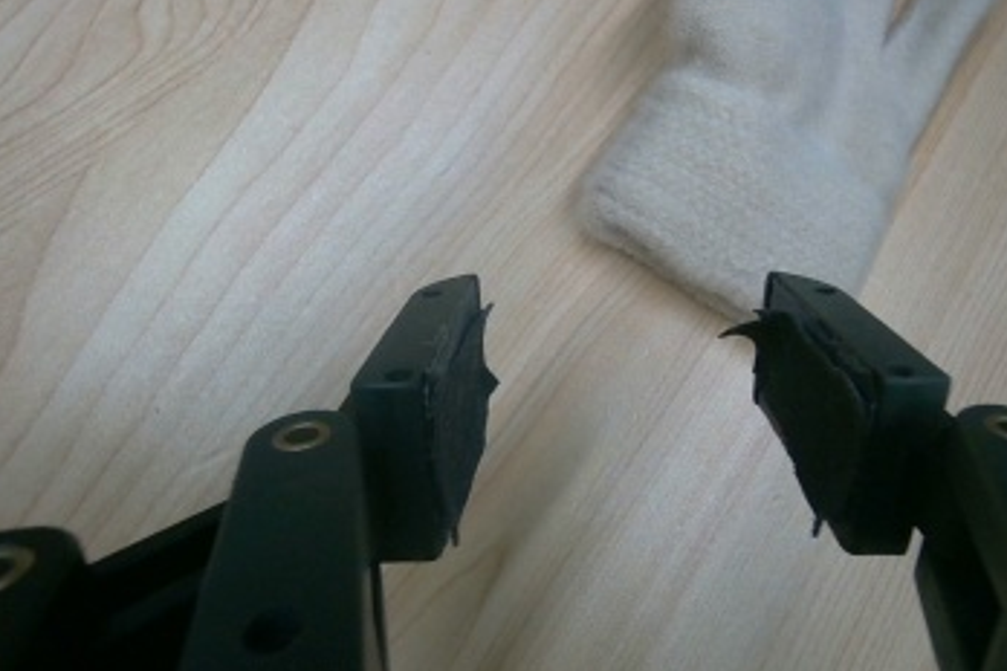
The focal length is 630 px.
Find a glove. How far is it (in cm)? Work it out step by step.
Pixel: (745, 180)
Endpoints: (672, 63), (908, 173)
Span in the image = √((908 − 672)² + (173 − 63)²) = 260 px
Real span ≈ 8.2 cm
Distance from the camera = focal length × real span ÷ span in the image = 630 × 8.2 ÷ 260 = 19.9 cm
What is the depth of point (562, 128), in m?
0.178
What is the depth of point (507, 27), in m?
0.184
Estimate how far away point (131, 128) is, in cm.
15.5
